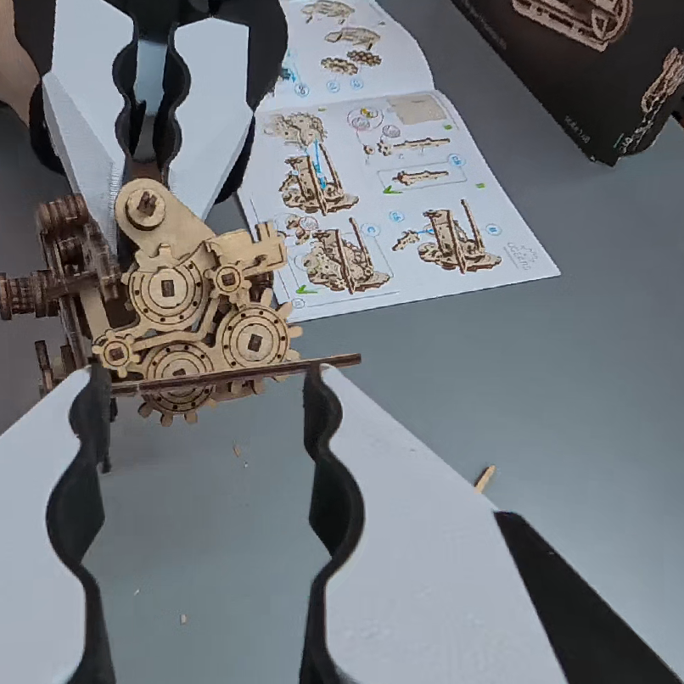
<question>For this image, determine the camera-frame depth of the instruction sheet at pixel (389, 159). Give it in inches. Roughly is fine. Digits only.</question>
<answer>16</answer>
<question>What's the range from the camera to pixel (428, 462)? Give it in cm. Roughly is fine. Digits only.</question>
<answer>11</answer>
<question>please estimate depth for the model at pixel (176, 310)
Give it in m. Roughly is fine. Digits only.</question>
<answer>0.17</answer>
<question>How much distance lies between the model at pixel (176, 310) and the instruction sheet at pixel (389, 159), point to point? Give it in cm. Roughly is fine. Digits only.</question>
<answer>25</answer>
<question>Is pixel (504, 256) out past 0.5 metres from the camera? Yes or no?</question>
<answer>no</answer>
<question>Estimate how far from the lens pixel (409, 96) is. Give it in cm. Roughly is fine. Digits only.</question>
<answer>44</answer>
